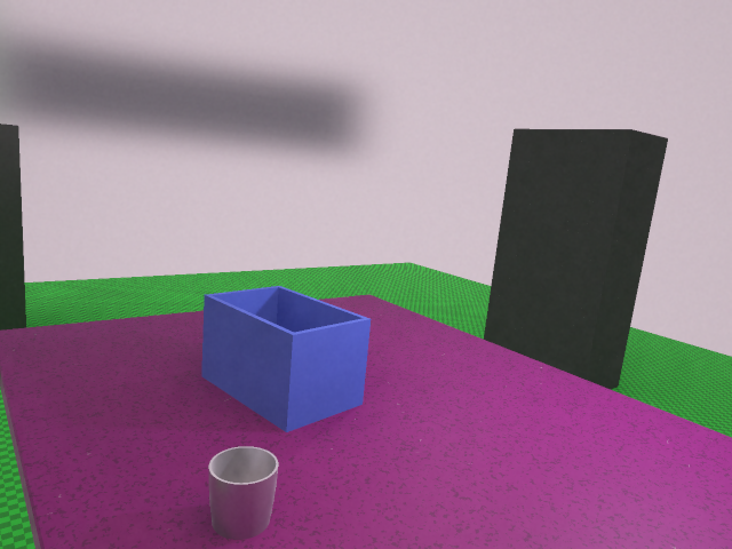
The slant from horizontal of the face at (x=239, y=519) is 84°.
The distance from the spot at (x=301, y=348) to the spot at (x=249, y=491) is 18.9 cm.
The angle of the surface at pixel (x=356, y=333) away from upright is 0°.
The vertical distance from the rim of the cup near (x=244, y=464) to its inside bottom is 4.5 cm.
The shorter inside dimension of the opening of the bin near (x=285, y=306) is 10.6 cm.
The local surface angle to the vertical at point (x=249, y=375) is 0°.
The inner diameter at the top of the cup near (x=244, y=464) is 5.1 cm.
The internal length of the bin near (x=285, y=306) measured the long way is 17.1 cm.
